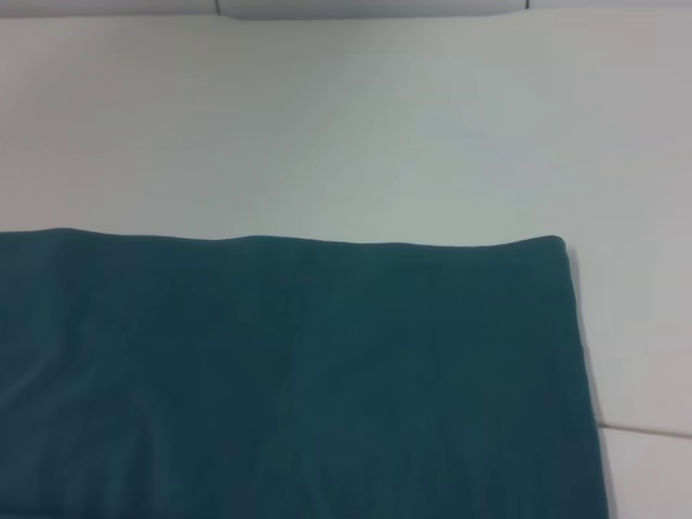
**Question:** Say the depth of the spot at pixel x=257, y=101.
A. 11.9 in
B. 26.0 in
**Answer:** B

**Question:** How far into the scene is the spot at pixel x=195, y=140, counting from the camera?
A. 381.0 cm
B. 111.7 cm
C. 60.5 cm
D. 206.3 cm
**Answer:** C

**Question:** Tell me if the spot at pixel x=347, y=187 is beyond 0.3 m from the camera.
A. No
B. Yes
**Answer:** B

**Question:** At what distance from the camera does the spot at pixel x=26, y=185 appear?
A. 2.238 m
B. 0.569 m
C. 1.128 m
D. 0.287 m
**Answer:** B

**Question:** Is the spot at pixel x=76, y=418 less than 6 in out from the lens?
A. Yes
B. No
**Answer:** B

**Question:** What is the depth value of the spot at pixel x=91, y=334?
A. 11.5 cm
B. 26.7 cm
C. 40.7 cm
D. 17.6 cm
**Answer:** C

